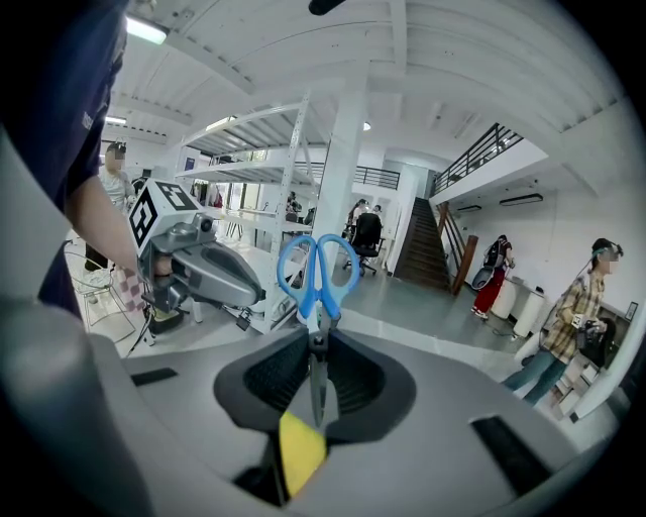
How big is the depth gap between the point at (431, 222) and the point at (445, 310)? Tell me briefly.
By about 2.39 m.
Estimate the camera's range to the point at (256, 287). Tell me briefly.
Estimated at 0.17 m.
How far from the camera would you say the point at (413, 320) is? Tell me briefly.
Close to 1.51 m.
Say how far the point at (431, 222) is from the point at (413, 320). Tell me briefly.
Roughly 4.10 m.
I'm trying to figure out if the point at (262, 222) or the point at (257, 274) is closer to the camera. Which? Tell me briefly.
The point at (262, 222) is in front.
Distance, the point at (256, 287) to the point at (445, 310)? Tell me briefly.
Approximately 2.67 m.
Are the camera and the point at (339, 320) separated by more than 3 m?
No
